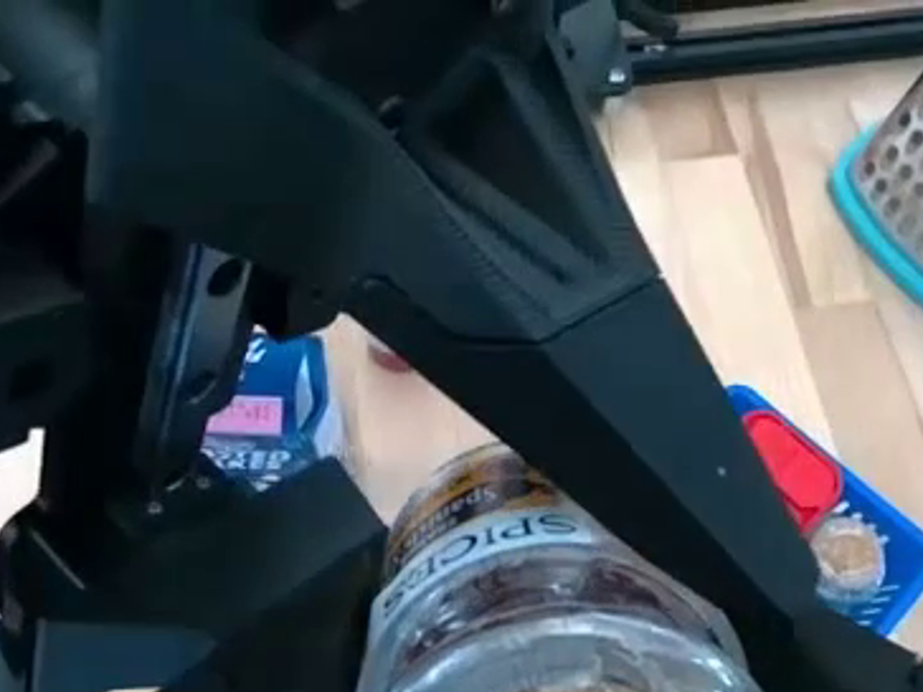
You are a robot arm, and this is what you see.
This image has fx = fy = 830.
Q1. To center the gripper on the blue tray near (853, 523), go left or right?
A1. right

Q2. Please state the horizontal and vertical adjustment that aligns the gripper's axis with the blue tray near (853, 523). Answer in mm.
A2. right by 148, then down by 89

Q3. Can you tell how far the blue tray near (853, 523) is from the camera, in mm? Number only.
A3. 336

